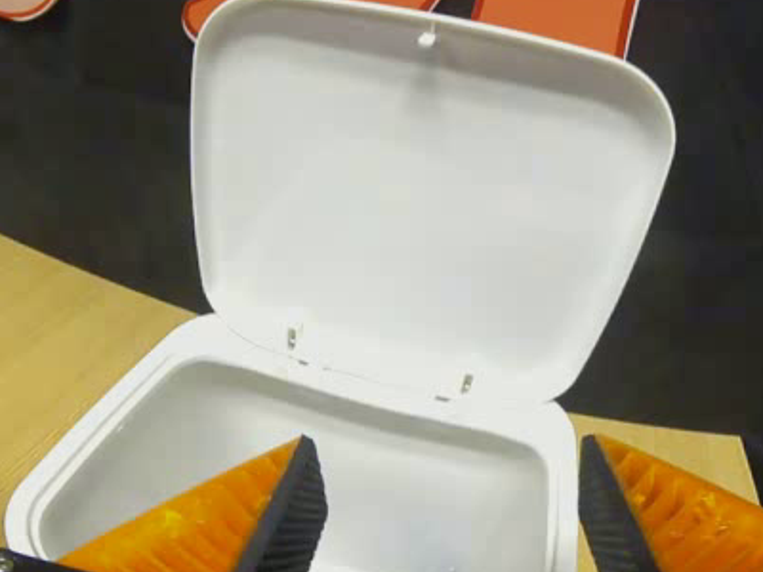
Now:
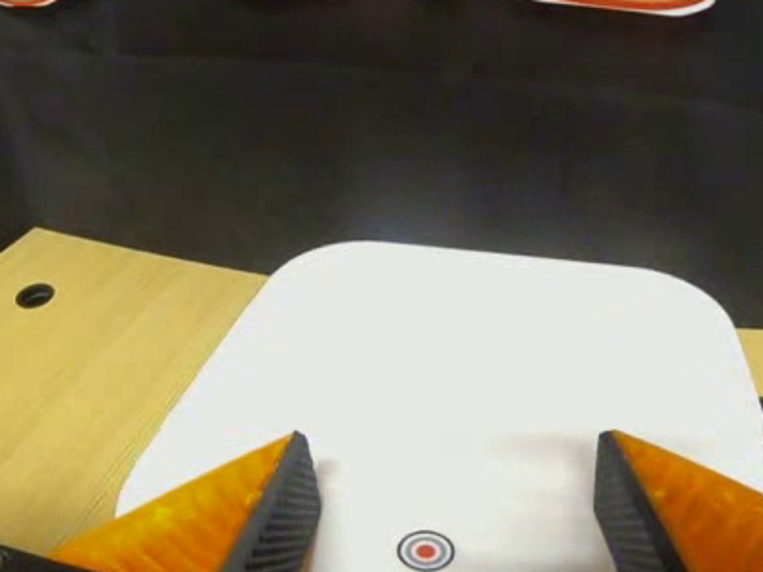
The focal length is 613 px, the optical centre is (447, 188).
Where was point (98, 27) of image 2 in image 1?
[65, 52]
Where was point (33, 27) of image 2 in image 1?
[7, 38]
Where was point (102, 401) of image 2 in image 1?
[11, 404]
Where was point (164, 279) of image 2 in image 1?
[90, 297]
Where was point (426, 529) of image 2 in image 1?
hidden
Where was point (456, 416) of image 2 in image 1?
hidden
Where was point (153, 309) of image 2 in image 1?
[74, 324]
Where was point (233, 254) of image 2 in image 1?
[158, 286]
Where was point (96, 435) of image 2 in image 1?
[1, 435]
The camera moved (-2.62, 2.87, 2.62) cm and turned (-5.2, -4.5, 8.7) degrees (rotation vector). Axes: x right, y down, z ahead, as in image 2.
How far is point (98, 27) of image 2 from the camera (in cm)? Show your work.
In image 1: (65, 52)
Lens distortion: too large to triangulate
Depth: about 46.4 cm
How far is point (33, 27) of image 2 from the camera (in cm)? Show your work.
In image 1: (7, 38)
Lens distortion: too large to triangulate
Depth: about 48.4 cm
